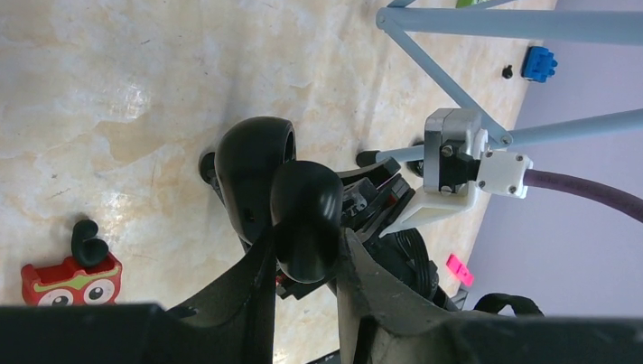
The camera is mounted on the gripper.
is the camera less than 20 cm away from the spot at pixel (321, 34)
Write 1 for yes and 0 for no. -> 0
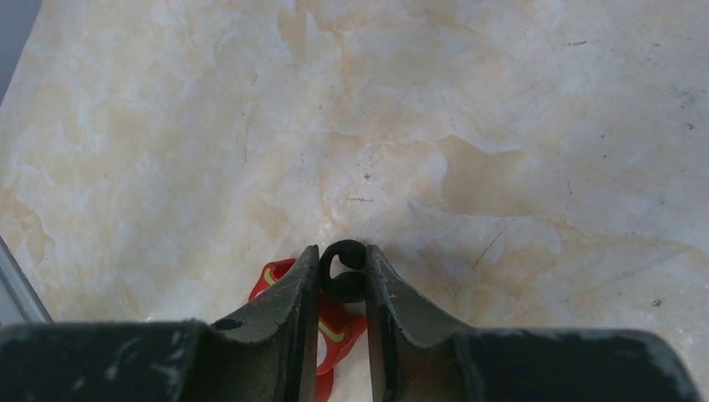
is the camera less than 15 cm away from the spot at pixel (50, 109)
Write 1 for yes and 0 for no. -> 0
